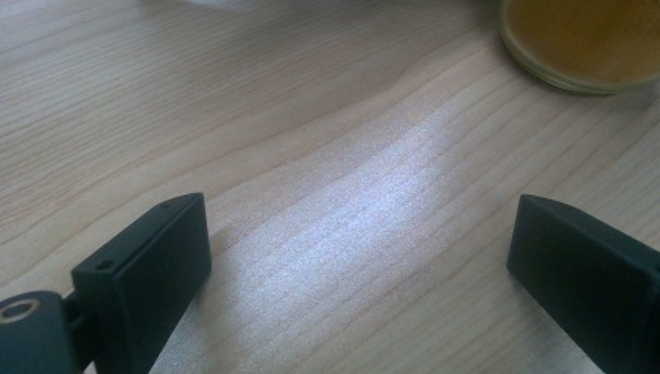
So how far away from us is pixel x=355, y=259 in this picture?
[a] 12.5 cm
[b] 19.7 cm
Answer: [a] 12.5 cm
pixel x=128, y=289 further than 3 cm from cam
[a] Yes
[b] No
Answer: [a] Yes
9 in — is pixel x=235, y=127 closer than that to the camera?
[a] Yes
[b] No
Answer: [a] Yes
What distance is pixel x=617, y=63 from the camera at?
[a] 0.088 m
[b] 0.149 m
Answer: [b] 0.149 m
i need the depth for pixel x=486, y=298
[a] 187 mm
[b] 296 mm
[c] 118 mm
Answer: [c] 118 mm
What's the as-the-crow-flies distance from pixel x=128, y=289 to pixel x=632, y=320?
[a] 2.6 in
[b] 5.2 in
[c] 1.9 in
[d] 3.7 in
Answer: [d] 3.7 in
